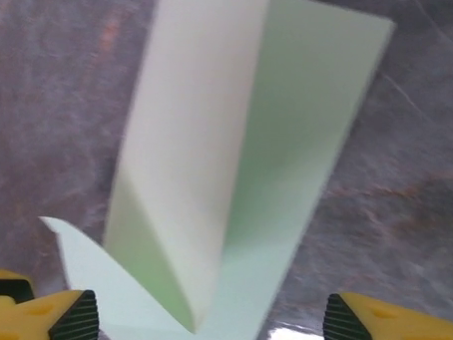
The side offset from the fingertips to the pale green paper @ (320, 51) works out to 0.036 m to the right.
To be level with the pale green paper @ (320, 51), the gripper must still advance 0.062 m.
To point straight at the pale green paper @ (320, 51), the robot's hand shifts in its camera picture up.
